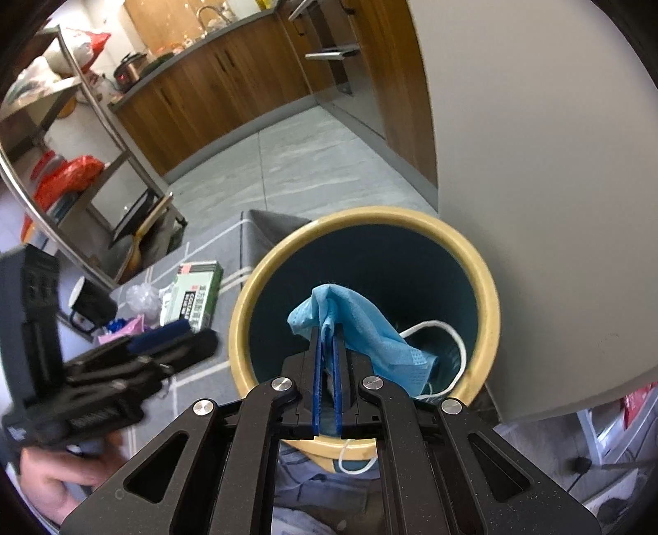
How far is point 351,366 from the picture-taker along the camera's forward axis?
0.291ft

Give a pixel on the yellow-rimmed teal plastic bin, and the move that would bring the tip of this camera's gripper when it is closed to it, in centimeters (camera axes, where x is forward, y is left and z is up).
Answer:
(490, 305), offset (4.9, -13.1, 0.9)

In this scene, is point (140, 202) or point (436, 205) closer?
point (436, 205)

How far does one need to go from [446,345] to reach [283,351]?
22.1cm

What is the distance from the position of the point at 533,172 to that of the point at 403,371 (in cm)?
15.8

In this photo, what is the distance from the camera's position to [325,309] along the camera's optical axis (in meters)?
0.112

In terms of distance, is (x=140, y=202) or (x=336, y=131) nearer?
(x=140, y=202)

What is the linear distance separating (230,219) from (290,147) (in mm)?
846

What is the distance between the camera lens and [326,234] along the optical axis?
302 mm

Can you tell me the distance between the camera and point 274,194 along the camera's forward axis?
0.891 metres

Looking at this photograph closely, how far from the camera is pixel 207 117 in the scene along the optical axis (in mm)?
1278

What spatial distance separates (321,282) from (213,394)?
200mm

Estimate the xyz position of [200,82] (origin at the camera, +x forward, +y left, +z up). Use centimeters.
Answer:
(108.0, 80.0, 116.5)

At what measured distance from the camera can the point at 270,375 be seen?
0.247 metres

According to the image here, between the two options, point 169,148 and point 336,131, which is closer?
point 336,131

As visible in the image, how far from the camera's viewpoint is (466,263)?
212 millimetres

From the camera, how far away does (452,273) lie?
9.51 inches

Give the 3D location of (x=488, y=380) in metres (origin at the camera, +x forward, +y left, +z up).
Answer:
(0.329, -0.261, -0.179)
